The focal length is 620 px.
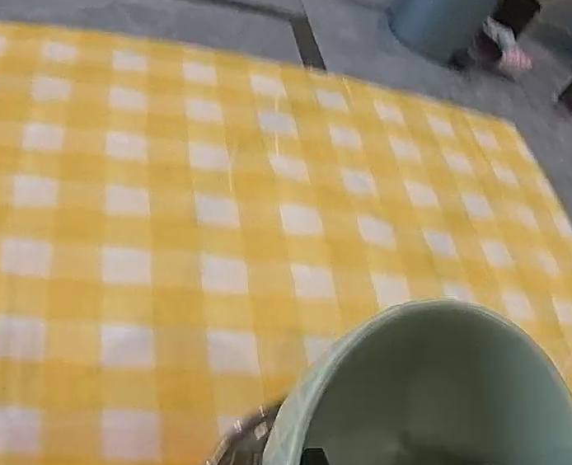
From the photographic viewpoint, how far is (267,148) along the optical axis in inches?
19.34

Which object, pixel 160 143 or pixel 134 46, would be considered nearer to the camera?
pixel 160 143

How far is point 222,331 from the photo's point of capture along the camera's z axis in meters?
0.364

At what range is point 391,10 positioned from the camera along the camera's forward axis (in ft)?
5.807

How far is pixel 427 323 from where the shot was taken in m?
0.155

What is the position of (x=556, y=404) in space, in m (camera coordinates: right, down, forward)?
(0.075, 0.045, 0.153)

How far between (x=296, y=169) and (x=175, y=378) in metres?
0.214

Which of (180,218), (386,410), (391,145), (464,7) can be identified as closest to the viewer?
(386,410)

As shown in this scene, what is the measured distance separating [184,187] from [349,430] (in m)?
0.289

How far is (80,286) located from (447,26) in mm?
1517

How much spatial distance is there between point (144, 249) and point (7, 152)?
0.122 m

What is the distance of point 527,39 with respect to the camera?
7.129ft

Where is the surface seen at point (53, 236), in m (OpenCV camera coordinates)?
(-0.143, 0.000, 0.360)

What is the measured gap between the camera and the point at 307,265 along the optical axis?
1.393ft

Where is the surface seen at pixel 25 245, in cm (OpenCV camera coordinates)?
(-15.6, 0.4, 34.9)

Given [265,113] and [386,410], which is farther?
[265,113]

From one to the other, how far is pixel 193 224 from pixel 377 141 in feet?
0.727

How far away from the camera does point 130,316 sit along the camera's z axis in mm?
346

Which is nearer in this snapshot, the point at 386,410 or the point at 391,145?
the point at 386,410

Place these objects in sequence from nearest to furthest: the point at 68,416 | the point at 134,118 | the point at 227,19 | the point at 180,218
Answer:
the point at 68,416, the point at 180,218, the point at 134,118, the point at 227,19

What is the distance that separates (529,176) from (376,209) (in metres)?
0.244

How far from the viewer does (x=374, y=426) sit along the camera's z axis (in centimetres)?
17.1

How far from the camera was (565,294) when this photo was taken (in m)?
0.524
